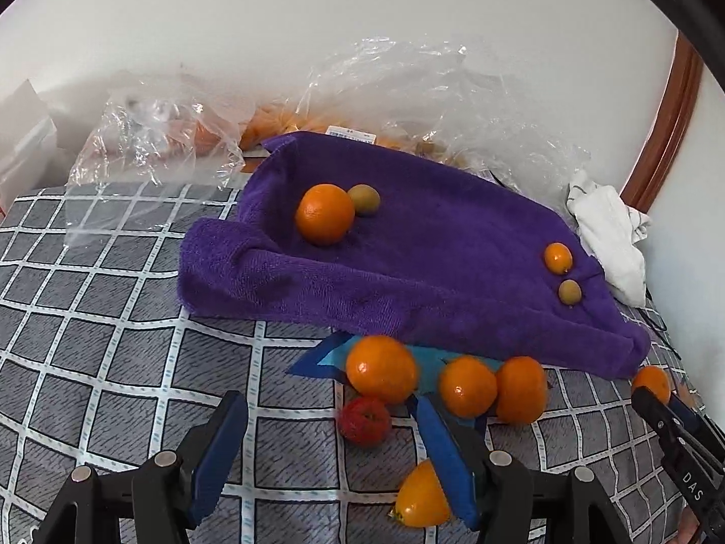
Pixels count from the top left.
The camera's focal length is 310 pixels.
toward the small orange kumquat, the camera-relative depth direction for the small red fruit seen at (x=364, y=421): farther
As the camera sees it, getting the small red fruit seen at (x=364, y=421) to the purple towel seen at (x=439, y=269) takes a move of 67 mm right, 80 mm up and 95 mm forward.
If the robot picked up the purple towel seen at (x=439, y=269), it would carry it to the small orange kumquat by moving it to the right in the frame.
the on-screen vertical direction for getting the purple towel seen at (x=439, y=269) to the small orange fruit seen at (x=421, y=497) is down
